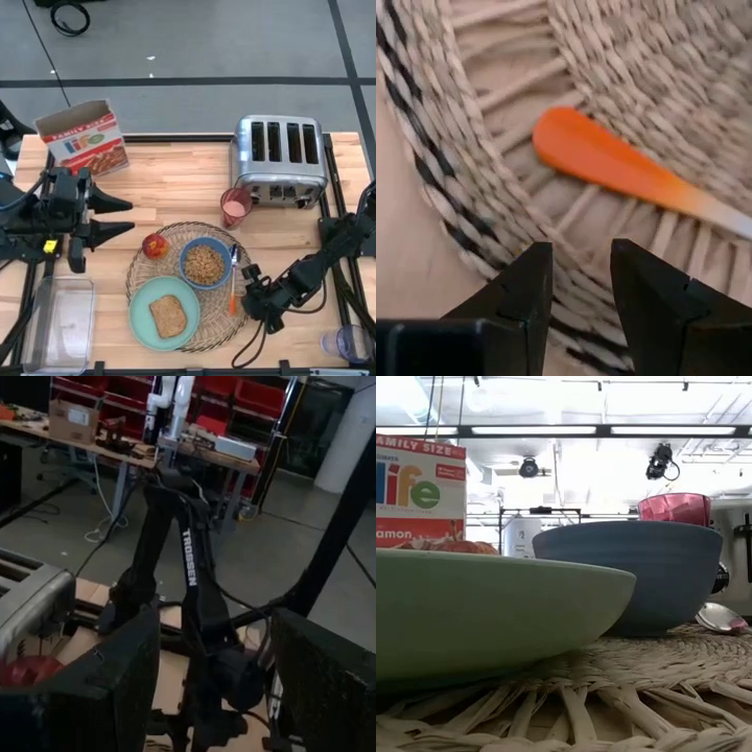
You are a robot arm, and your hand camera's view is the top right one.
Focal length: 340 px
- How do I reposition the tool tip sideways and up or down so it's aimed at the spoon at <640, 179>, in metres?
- 0.019 metres right, 0.019 metres up.
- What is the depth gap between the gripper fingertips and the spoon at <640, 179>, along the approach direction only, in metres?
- 0.013 metres.
